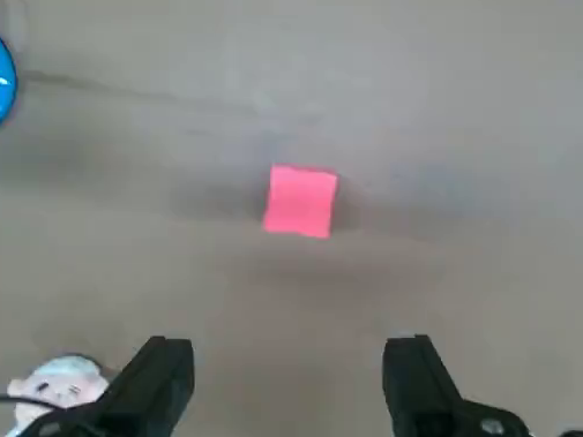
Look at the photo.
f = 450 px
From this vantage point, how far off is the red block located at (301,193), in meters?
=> 0.408 m
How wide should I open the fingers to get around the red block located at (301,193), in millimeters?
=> 59 mm
